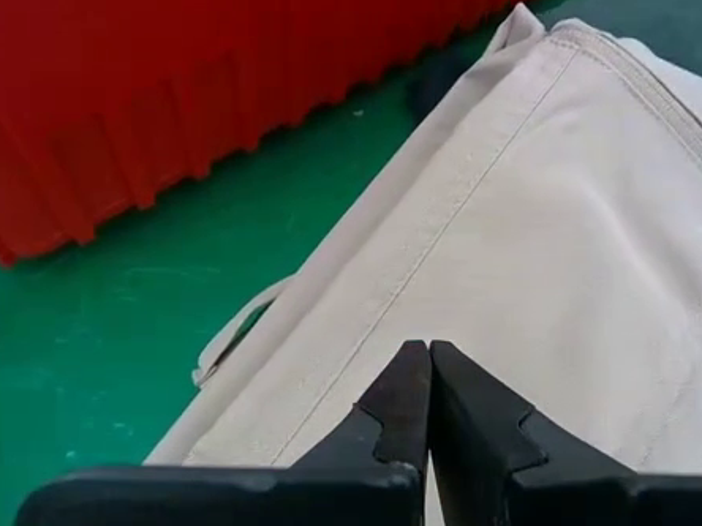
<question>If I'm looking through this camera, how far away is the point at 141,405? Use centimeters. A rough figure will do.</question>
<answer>around 21 cm</answer>
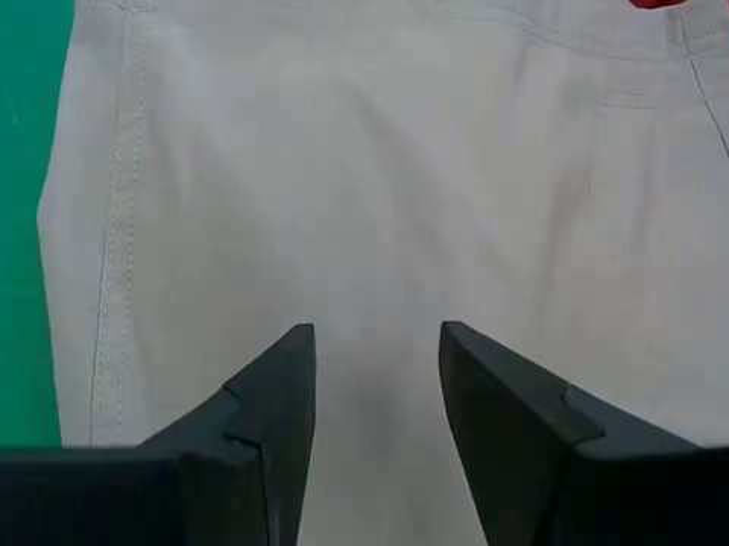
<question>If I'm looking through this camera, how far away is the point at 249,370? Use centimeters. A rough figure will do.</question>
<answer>around 8 cm</answer>
